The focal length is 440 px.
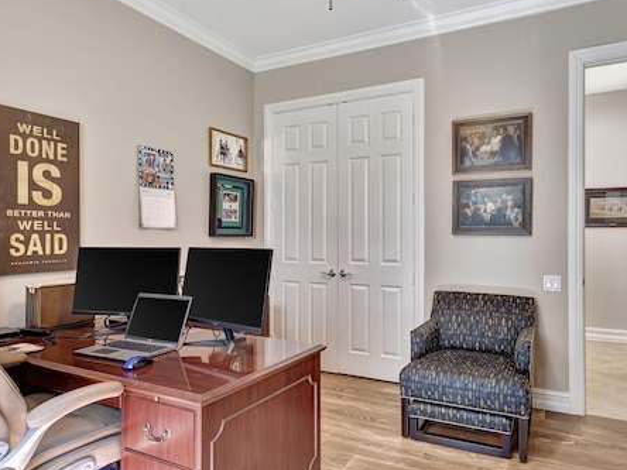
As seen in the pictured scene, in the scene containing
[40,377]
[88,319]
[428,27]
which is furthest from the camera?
[428,27]

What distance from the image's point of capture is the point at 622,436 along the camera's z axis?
2.61 m

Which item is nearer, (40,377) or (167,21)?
(40,377)

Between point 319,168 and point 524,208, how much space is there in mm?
1844

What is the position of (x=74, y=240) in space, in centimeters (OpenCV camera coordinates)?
(-149, 4, 296)

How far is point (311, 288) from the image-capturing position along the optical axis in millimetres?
4165

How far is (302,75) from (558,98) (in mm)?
2269

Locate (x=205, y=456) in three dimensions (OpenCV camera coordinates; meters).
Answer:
(-0.35, 0.73, 1.50)

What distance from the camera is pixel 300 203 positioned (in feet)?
13.9

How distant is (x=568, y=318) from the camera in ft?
9.77

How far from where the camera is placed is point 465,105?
340cm

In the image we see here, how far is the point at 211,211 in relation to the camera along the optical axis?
3.97 m

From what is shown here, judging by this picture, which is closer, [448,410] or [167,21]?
[448,410]

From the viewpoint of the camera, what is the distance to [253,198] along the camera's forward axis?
14.5 feet

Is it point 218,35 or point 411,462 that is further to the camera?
point 218,35

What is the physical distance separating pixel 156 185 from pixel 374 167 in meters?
1.77

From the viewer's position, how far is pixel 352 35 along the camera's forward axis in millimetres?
3790

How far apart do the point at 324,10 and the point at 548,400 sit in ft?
11.1

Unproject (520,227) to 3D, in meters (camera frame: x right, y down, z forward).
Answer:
(1.56, -0.05, 3.16)

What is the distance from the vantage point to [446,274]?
11.4ft

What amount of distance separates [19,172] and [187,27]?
5.83 ft

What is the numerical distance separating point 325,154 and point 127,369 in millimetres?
2762

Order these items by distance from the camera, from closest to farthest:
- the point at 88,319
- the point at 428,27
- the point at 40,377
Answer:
the point at 40,377
the point at 88,319
the point at 428,27
